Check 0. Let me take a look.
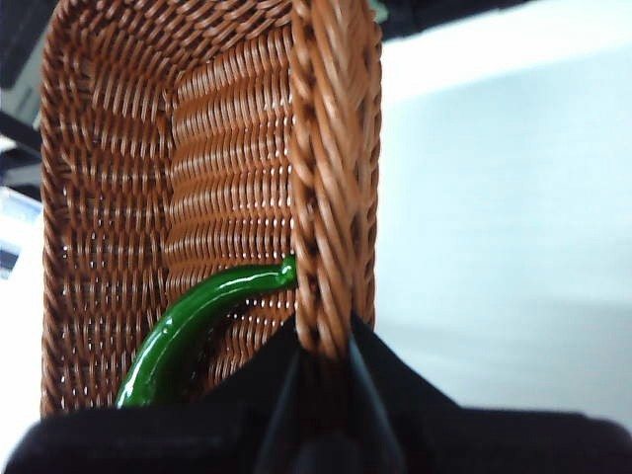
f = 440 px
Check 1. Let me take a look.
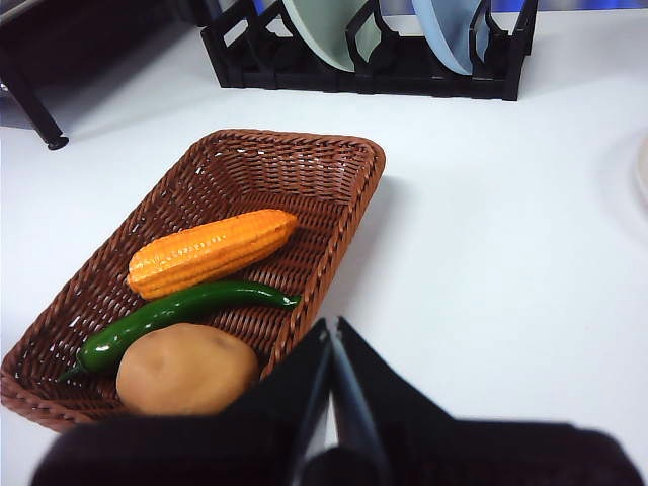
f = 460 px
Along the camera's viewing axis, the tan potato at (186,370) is 27.0 cm out.
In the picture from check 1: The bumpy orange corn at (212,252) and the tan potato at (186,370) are 10.7 cm apart.
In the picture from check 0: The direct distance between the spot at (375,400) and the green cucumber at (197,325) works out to 12.2 cm.
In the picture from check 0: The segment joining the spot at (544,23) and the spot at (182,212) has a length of 33.3 cm.
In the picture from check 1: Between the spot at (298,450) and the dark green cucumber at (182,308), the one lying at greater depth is the dark green cucumber at (182,308).
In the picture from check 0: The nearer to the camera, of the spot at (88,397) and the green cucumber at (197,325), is the green cucumber at (197,325).
